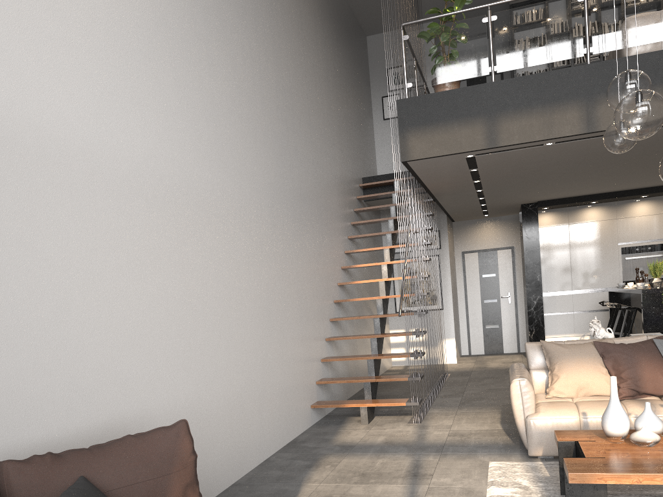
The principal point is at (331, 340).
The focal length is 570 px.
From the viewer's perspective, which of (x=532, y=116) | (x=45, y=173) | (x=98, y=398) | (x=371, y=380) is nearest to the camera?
(x=45, y=173)

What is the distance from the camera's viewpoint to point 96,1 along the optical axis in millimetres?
3180

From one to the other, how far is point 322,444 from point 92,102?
342 centimetres

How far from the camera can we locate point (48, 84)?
9.18 ft

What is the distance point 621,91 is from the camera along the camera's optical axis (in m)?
3.00

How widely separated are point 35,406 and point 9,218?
854mm

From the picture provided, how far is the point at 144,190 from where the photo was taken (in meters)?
3.51

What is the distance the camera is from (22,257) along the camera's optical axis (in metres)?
2.59

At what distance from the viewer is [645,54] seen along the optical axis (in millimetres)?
4931

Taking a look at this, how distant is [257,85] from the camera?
17.4 feet

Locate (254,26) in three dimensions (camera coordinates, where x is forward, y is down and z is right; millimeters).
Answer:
(5297, -2941, -723)

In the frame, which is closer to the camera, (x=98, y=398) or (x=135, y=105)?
(x=98, y=398)

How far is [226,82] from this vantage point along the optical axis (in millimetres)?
4672

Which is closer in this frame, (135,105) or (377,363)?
(135,105)

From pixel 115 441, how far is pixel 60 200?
1.32 metres

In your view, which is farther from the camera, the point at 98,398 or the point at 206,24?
the point at 206,24

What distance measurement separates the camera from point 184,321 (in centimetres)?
385

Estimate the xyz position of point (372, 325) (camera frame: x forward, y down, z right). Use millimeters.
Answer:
(9214, -253, 668)

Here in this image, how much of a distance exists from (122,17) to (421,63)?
3.13 meters

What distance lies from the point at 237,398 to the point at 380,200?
18.6ft

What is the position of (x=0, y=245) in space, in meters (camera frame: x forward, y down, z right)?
(2.48, -0.42, -1.45)

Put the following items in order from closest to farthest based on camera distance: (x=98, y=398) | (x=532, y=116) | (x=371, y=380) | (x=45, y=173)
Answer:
(x=45, y=173)
(x=98, y=398)
(x=532, y=116)
(x=371, y=380)

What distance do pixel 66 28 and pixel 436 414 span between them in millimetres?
4772
